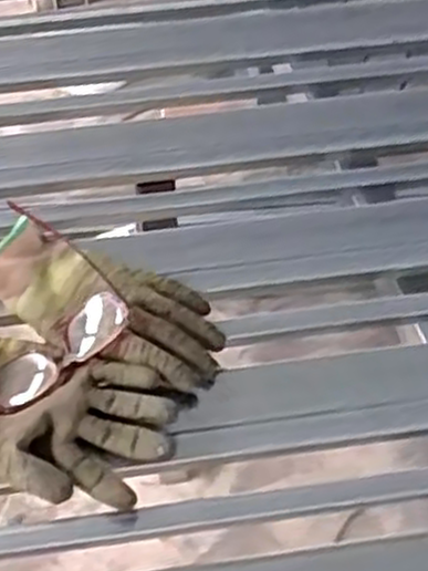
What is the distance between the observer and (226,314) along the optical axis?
0.816 meters

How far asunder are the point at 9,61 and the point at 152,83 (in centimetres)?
17.9

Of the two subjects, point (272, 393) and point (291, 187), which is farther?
point (291, 187)

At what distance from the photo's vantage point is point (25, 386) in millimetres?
745

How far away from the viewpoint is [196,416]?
0.768 m

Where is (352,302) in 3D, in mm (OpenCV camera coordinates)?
(129, 14, 836)

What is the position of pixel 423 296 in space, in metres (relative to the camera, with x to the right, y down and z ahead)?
(0.195, 0.007, 0.838)

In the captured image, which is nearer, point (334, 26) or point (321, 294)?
point (321, 294)

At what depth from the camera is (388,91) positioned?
1.009 metres

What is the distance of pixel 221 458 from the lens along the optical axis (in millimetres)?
746

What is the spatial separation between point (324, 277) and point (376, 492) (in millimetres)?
210

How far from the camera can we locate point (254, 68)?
1.023m

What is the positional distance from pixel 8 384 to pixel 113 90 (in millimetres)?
406

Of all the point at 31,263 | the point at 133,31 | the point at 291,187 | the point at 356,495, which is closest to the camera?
the point at 356,495

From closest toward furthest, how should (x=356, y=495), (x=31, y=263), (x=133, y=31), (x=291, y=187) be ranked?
1. (x=356, y=495)
2. (x=31, y=263)
3. (x=291, y=187)
4. (x=133, y=31)

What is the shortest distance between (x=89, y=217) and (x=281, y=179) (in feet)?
0.688

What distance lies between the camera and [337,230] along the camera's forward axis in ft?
2.913

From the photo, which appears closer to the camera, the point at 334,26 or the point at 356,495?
the point at 356,495

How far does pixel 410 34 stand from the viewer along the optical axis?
104.9 cm

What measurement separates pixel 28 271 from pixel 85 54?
35.3 centimetres

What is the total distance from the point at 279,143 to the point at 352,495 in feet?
1.272

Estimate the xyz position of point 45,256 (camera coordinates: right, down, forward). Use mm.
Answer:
(-160, -28, 803)

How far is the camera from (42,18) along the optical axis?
1.051 meters
